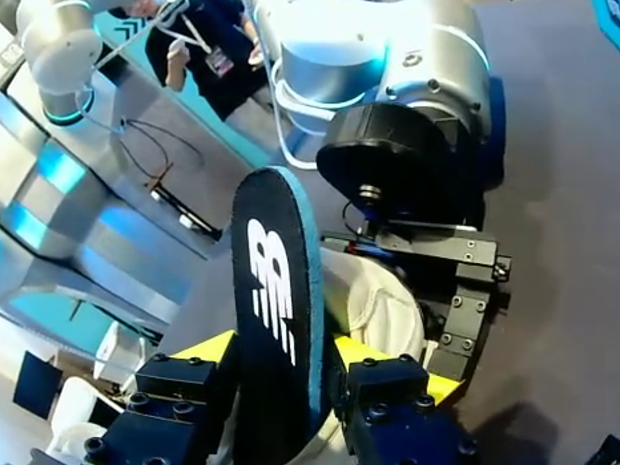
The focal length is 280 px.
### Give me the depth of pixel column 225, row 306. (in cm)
About 33.9 cm from the camera.

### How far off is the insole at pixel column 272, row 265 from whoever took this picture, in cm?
Close to 10.0 cm.

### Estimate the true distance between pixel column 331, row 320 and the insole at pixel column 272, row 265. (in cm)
Best guess: 3.3 cm.

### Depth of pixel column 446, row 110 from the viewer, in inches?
Pixel column 446, row 110 sits about 6.4 in away.

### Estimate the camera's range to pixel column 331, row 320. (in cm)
I'd say 10.6 cm.

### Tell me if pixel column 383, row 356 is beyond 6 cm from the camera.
Yep.

